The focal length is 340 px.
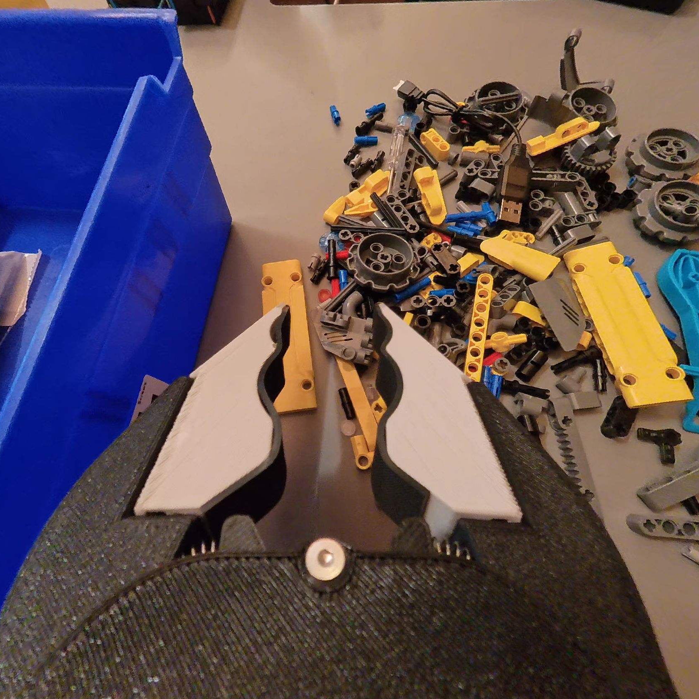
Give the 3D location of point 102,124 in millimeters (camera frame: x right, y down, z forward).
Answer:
(-124, -113, 160)

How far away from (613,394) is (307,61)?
1.028 ft

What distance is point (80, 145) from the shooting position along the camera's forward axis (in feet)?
0.56

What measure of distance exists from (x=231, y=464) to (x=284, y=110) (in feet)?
0.89

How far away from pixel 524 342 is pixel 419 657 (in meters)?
0.16

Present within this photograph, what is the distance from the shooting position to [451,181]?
8.71 inches

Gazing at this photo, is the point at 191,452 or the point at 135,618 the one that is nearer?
the point at 135,618

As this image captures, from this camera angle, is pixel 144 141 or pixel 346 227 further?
pixel 346 227

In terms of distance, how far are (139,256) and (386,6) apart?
0.32 metres

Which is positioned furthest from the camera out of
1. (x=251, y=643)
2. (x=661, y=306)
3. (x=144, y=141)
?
(x=661, y=306)

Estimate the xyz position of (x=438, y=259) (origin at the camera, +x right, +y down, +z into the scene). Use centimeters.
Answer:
(4.9, -5.0, 18.8)

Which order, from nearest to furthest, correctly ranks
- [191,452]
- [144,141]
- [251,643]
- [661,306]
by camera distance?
[251,643] → [191,452] → [144,141] → [661,306]

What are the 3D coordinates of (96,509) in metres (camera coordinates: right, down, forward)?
(-0.047, 0.030, 0.060)

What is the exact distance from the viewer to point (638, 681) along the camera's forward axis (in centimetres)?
4.6

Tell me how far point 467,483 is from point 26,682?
7.2 cm

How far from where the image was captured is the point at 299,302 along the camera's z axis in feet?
0.62

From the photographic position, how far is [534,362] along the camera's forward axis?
174 mm

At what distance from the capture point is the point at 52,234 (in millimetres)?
213

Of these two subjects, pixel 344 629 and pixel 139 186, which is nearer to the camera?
pixel 344 629

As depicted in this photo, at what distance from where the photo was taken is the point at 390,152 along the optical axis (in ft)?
0.73

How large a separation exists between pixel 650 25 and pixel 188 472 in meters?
0.42

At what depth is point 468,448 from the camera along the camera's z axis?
0.08 meters

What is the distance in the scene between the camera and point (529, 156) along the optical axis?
0.730ft
